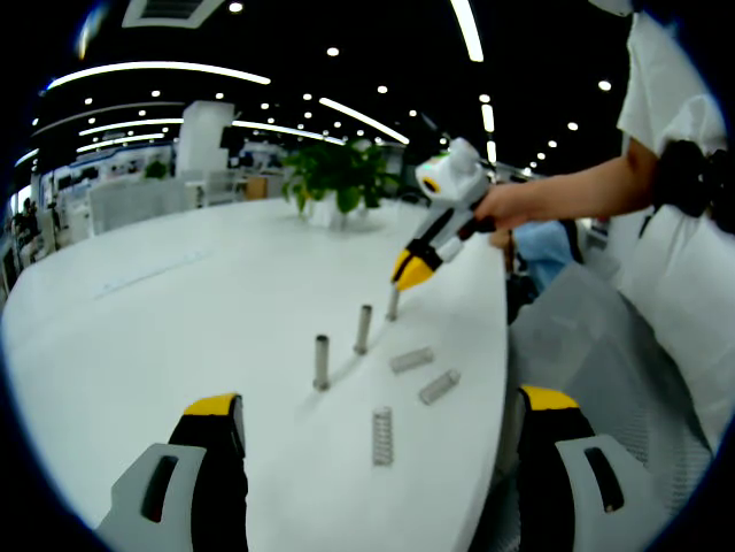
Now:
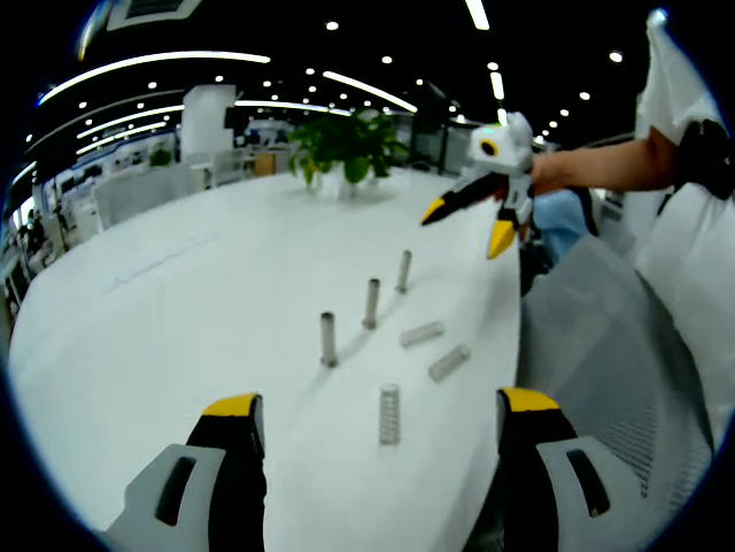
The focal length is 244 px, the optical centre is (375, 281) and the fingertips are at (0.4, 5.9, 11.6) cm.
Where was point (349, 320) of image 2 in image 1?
[342, 344]
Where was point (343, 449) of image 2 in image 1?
[337, 468]
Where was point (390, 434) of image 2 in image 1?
[383, 455]
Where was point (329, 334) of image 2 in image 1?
[322, 356]
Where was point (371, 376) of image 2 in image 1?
[363, 399]
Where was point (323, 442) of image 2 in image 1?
[316, 461]
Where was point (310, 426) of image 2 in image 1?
[303, 444]
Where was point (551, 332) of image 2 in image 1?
[538, 358]
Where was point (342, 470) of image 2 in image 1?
[336, 489]
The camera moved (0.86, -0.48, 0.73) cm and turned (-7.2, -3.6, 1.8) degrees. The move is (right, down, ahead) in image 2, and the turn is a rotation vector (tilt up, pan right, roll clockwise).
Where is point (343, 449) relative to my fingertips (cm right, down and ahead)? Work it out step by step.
Match in image 1: (337, 468)
Lens distortion: too large to triangulate
Depth ≈ 14.9 cm
Right of the camera ≈ -2.4 cm
Down from the camera ≈ 12.4 cm
Offset = (right, down, depth) − fingertips = (-2.4, 12.4, 14.9) − (0.4, 5.9, 11.6) = (-2.8, 6.5, 3.3) cm
Is that point where the fingertips would close? no
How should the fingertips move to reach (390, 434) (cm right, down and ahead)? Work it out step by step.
Match in image 1: (383, 455)
Lens distortion: too large to triangulate
Depth ≈ 16.3 cm
Right of the camera ≈ 1.1 cm
Down from the camera ≈ 11.9 cm
Offset = (right, down, depth) − fingertips = (1.1, 11.9, 16.3) − (0.4, 5.9, 11.6) = (0.7, 6.0, 4.7) cm
Is that point where the fingertips would close? no
